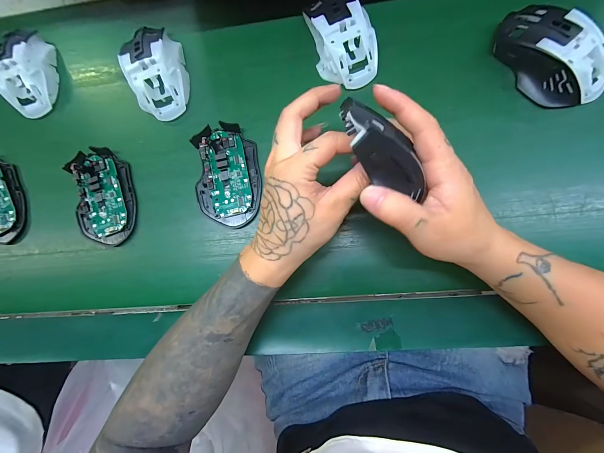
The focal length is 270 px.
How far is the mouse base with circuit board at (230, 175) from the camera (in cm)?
30.0
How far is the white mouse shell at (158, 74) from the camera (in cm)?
31.2
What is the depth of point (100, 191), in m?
0.304
